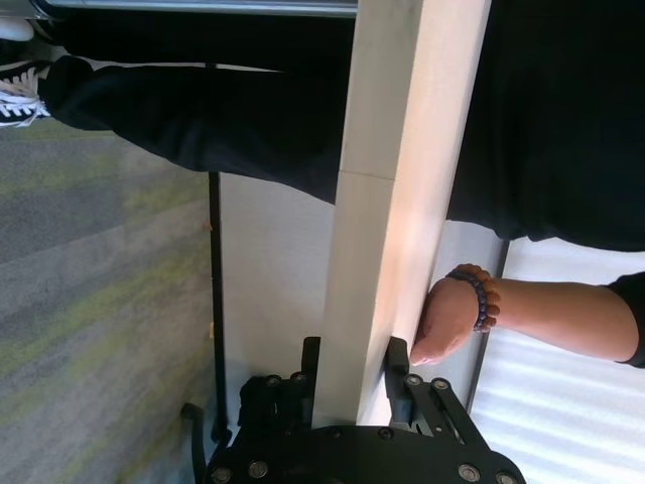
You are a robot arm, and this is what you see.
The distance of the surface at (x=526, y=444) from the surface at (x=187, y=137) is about one thousand four hundred eighty-nine millimetres.
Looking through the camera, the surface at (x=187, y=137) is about six hundred one millimetres away.
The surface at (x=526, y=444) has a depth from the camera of one thousand three hundred eighty-six millimetres.
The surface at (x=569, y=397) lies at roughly one thousand two hundred eighty-eight millimetres from the camera.
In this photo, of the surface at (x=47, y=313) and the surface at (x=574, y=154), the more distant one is the surface at (x=47, y=313).
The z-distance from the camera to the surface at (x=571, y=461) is one thousand three hundred fifty-six millimetres.
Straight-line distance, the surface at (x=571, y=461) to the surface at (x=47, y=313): one thousand six hundred fifty-three millimetres.
